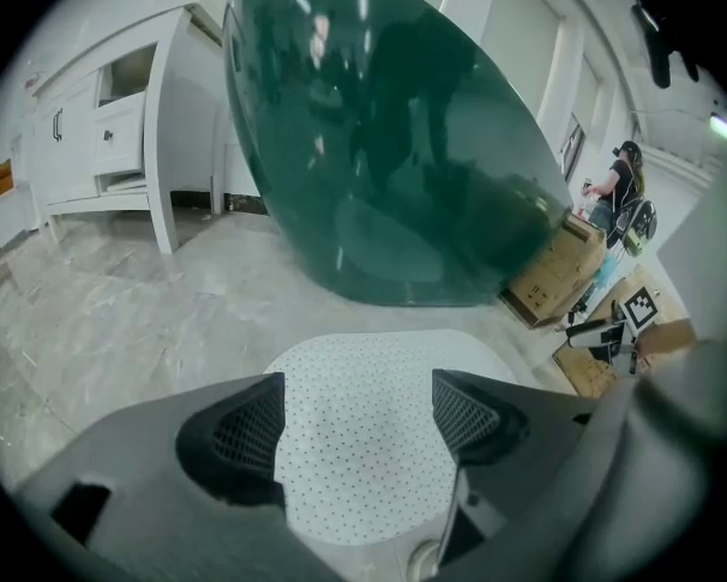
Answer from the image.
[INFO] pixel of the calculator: Not in view
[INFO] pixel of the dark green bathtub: 383,135
